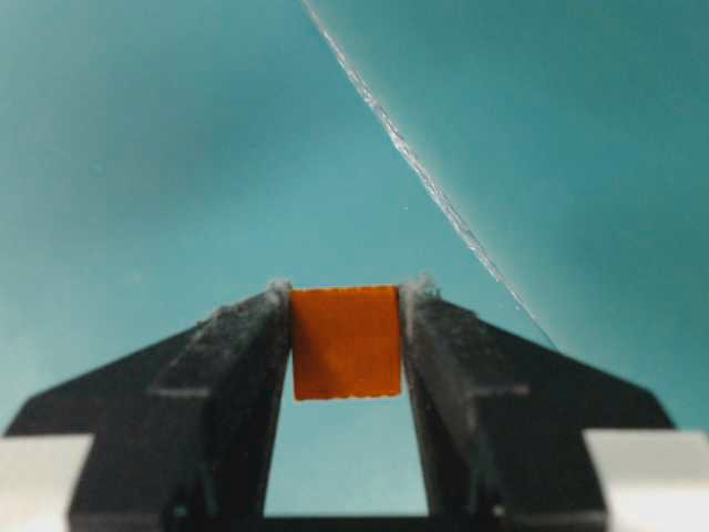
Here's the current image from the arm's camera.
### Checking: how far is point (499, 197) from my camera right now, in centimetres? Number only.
33.9

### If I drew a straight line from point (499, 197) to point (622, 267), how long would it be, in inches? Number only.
2.6

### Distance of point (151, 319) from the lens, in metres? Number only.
0.329

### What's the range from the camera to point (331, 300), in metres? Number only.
0.142

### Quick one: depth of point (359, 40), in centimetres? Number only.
34.7

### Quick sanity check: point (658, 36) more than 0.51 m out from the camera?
No.

